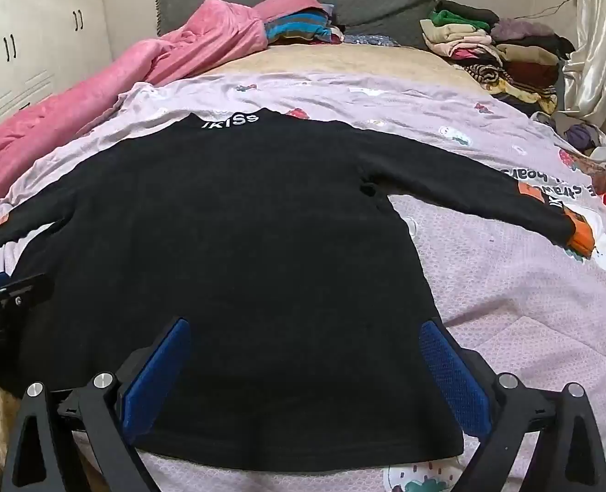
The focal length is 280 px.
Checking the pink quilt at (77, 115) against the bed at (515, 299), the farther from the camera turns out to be the pink quilt.
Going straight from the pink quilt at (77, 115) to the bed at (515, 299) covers 930 mm.
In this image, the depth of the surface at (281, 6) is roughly 1288 mm.
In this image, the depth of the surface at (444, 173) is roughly 311 mm.
